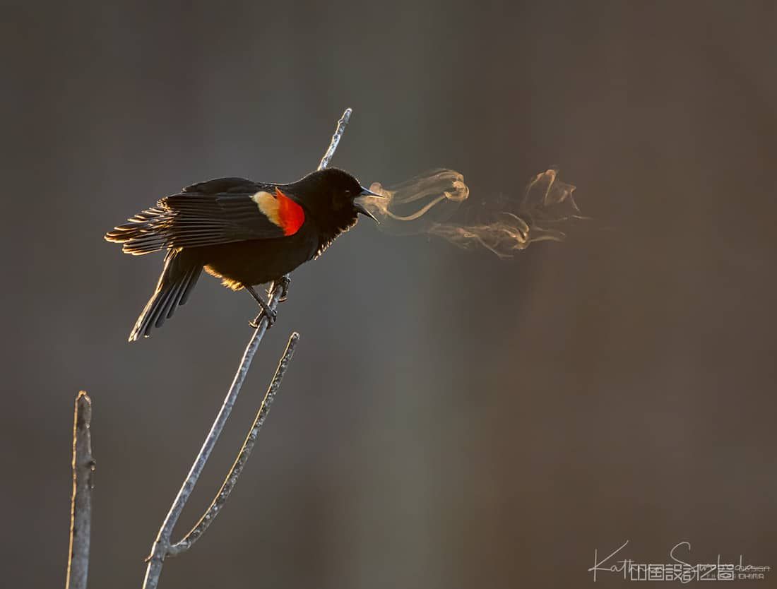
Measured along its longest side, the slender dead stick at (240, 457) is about 15 cm.
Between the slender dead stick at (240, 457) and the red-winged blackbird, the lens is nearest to the slender dead stick.
